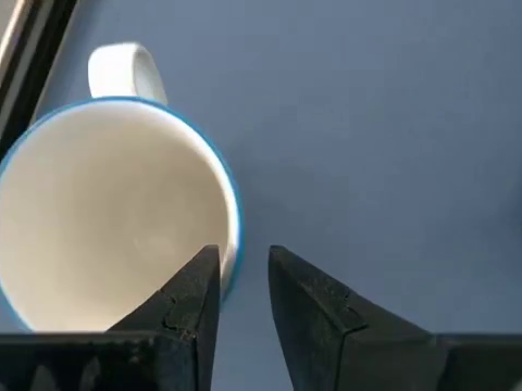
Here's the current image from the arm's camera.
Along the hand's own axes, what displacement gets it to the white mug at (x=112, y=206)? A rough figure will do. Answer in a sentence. Head 5 cm to the left, 0 cm up and 4 cm forward.
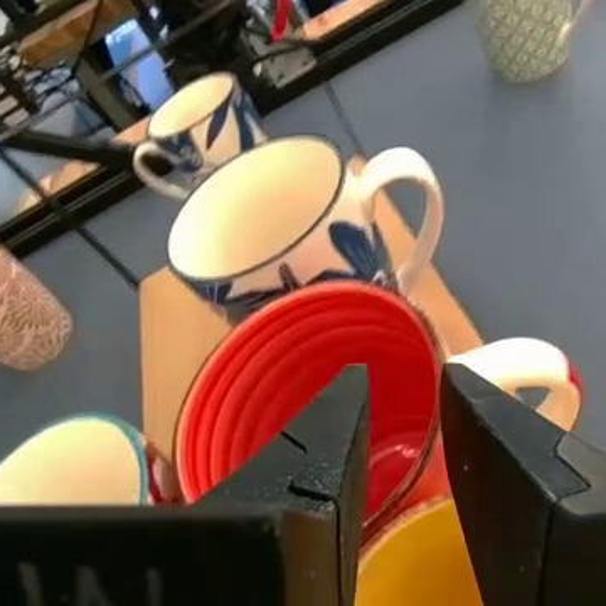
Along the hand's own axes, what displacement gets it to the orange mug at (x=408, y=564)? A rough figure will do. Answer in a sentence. Head 0 cm to the left, 5 cm down and 1 cm forward.
